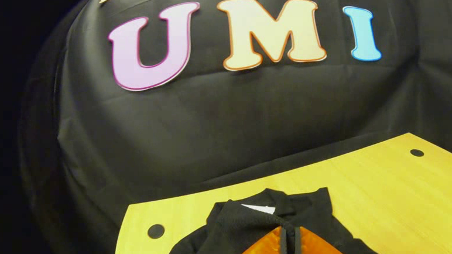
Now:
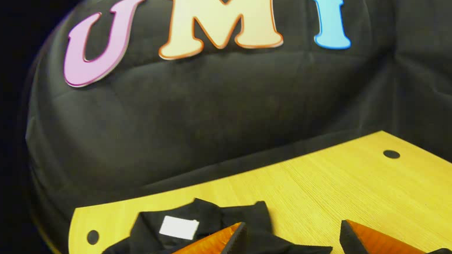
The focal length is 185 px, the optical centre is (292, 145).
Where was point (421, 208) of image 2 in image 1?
[440, 195]
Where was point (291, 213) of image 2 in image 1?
[343, 198]
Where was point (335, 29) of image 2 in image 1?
[368, 43]
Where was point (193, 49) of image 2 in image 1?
[254, 62]
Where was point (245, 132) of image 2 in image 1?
[297, 134]
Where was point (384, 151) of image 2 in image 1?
[411, 150]
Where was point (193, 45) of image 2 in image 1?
[254, 59]
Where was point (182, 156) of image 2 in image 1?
[242, 154]
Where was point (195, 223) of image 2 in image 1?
[271, 208]
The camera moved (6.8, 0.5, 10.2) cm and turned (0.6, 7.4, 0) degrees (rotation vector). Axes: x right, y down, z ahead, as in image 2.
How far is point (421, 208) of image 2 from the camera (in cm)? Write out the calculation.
Match in image 1: (440, 195)
Lens distortion: too large to triangulate
Estimated depth ≈ 28.7 cm
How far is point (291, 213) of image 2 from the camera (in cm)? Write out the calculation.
Match in image 1: (343, 198)
Lens distortion: too large to triangulate
Estimated depth ≈ 31.0 cm
